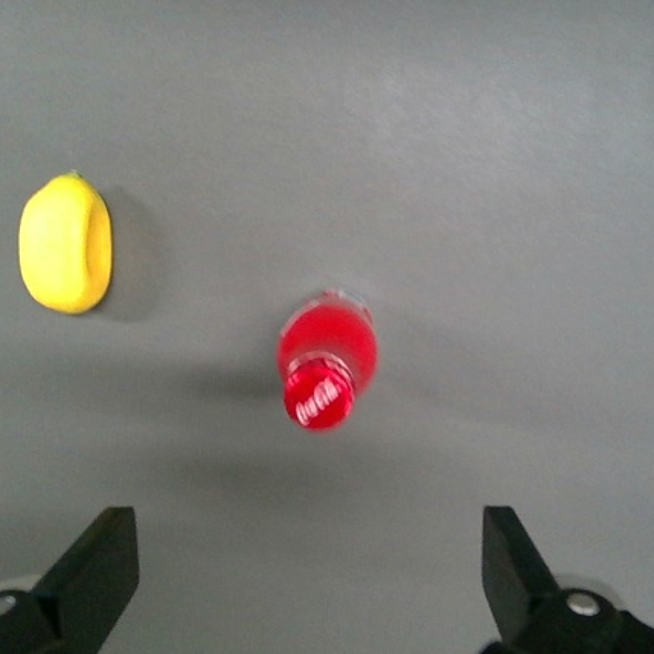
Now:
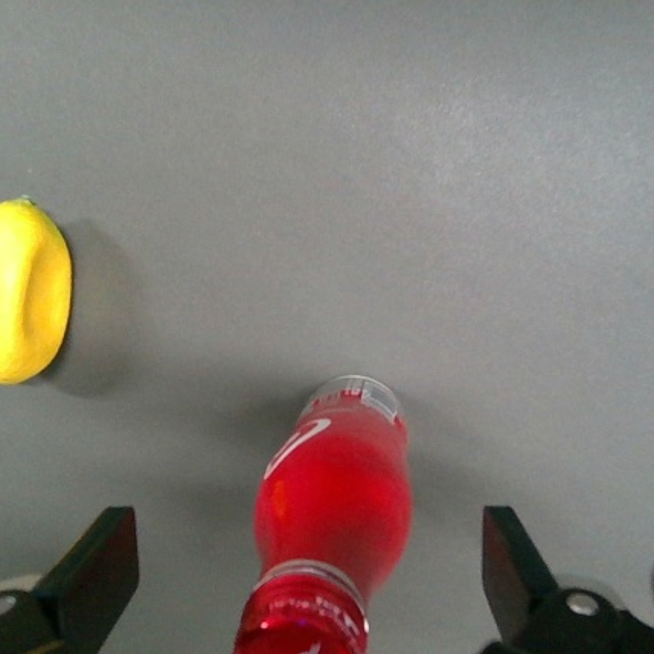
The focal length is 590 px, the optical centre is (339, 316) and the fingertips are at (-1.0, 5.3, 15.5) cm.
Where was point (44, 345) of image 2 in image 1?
[99, 282]
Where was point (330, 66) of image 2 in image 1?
[292, 55]
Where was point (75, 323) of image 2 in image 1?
[116, 266]
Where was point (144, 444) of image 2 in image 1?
[177, 354]
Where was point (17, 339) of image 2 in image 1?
[83, 277]
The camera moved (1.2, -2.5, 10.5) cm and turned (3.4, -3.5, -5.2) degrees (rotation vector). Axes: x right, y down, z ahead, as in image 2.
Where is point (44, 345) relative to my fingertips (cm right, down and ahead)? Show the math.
Same point in image 1: (99, 282)
Lens distortion: small
With the camera's turn undone = (99, 282) rotated by (-3.4, 3.5, 5.2) degrees = (143, 298)
Parallax in x = 143 − 44 = 99 px
Pixels from centre = 143 − 339 = -196 px
Depth = (focal length × move right − pixels from centre × move ahead) / parallax = (590 × 1.2 − (-196) × 10.5) / 99 = (708 − (-2058)) / 99 = 2766 / 99 = 27.9 cm
Right of the camera = (x − centre x) × depth / focal length = (44 − 339) × 27.9 / 590 = -13.9 cm
Down from the camera = (y − centre y) × depth / focal length = (345 − 316) × 27.9 / 590 = 1.4 cm
From the fingertips = (right, down, depth) − fingertips = (-13.9, 1.4, 27.9) − (-1.0, 5.3, 15.5) = (-12.9, -3.9, 12.4) cm
Would closing now pinch that exact spot? no
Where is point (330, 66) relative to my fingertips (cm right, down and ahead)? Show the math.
Same point in image 1: (292, 55)
Lens distortion: small
With the camera's turn undone = (292, 55) rotated by (-3.4, 3.5, 5.2) degrees = (350, 95)
Parallax in y = 95 − 66 = 29 px
Pixels from centre = 95 − 316 = -221 px
Depth = (focal length × move down − pixels from centre × move ahead) / parallax = (590 × (-2.5) − (-221) × 10.5) / 29 = (-1475 − (-2320.5)) / 29 = 845.5 / 29 = 29.2 cm
Right of the camera = (x − centre x) × depth / focal length = (330 − 339) × 29.2 / 590 = -0.4 cm
Down from the camera = (y − centre y) × depth / focal length = (66 − 316) × 29.2 / 590 = -12.4 cm
From the fingertips = (right, down, depth) − fingertips = (-0.4, -12.4, 29.2) − (-1.0, 5.3, 15.5) = (0.6, -17.7, 13.7) cm
Would closing now pinch that exact spot? no
